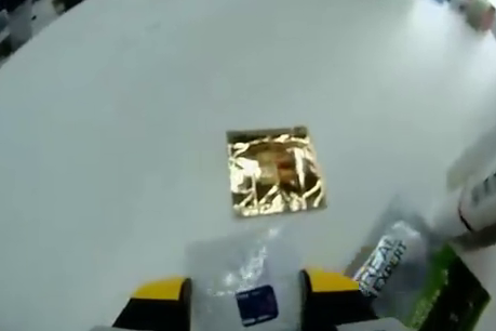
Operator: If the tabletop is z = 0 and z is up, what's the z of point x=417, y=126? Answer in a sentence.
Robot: It's 0 mm up.
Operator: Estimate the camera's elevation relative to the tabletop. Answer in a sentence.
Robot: The camera is at 140 mm.
